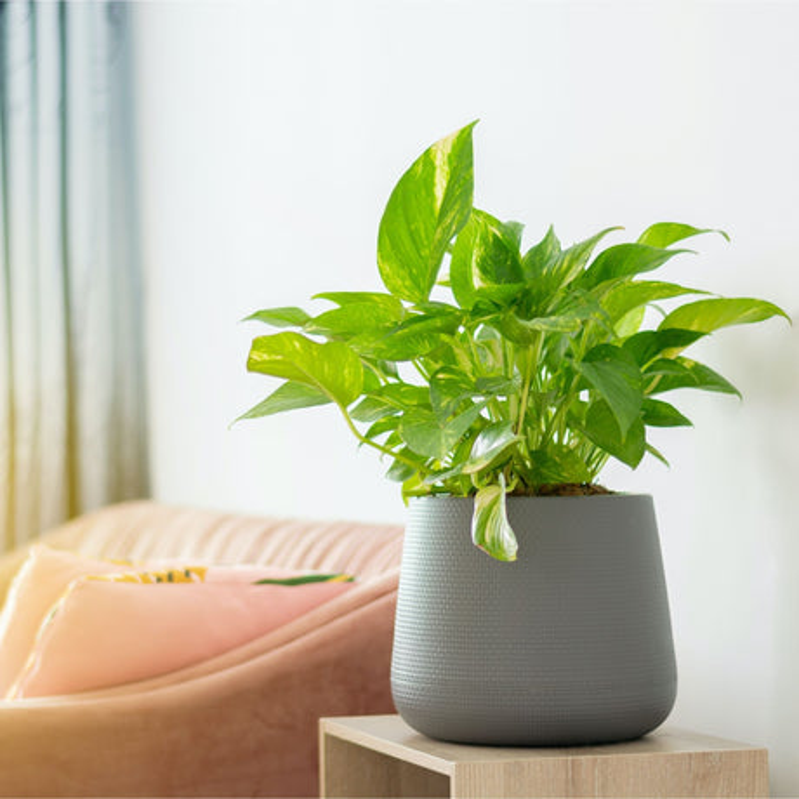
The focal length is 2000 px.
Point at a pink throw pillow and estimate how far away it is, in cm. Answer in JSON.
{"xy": [155, 627], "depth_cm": 197.4}
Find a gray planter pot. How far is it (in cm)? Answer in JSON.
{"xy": [534, 624], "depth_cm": 153.5}
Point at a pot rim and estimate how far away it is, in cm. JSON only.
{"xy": [537, 497], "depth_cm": 155.3}
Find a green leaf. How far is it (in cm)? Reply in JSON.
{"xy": [426, 216], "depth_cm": 156.2}
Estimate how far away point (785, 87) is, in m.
1.663
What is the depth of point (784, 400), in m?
1.660
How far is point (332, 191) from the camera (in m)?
2.537
